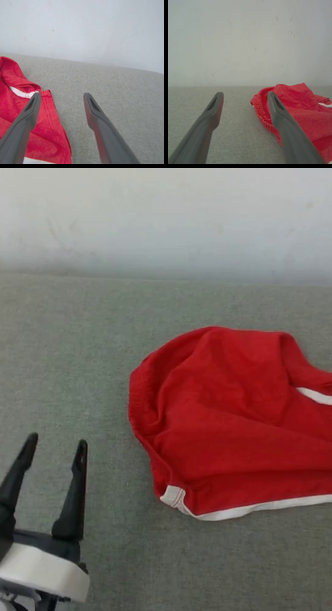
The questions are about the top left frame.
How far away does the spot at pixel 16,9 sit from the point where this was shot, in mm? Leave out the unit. 382
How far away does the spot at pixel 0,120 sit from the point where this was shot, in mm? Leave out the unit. 159
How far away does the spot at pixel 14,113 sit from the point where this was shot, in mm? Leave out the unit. 181
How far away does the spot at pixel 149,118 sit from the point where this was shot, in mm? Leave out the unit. 242
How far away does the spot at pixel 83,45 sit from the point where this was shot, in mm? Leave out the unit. 469
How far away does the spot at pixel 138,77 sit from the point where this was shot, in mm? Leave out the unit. 349
